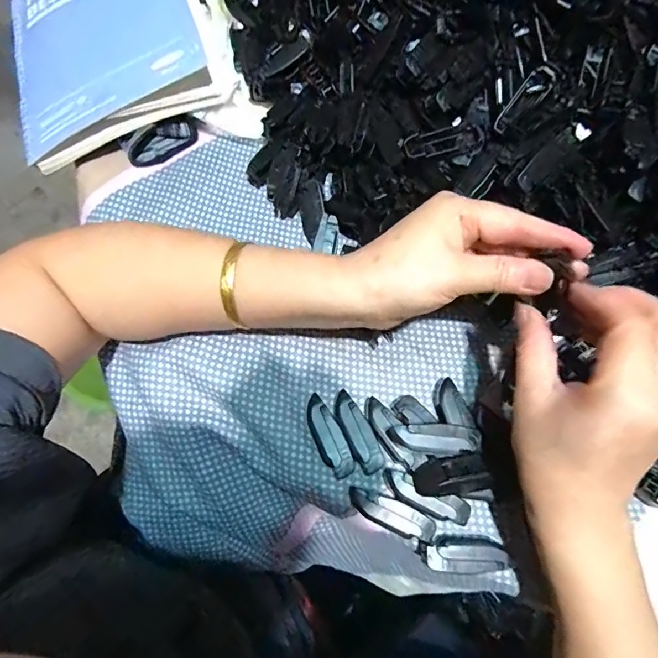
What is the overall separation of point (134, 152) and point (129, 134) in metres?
0.014

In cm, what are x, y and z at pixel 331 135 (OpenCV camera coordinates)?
(0.2, -14.9, 34.4)

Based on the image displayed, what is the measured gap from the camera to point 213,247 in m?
0.284

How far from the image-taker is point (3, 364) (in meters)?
0.228

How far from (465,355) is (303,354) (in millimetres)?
118

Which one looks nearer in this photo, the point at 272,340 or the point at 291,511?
the point at 272,340

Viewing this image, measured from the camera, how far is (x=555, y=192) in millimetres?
297

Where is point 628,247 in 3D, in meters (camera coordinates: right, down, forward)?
(0.209, -0.056, 0.309)

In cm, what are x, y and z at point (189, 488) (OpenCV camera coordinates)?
(-11.4, 13.1, 36.5)

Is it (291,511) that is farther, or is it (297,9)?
(297,9)

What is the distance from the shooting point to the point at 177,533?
1.194ft

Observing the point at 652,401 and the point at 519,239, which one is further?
the point at 519,239

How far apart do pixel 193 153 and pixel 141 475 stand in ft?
0.894

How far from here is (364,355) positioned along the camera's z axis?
0.322 m

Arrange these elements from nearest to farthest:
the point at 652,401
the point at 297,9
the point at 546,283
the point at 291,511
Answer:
the point at 652,401, the point at 546,283, the point at 291,511, the point at 297,9

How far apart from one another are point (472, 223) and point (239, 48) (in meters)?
0.292

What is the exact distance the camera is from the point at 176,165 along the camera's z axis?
37.5 cm

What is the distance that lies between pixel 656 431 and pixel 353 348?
18.3 cm

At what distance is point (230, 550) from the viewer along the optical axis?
0.369 meters

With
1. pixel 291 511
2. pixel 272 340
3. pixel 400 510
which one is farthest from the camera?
pixel 291 511

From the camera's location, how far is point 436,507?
0.271 meters

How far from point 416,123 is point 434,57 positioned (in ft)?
0.143

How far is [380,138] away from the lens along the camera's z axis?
32.7 cm
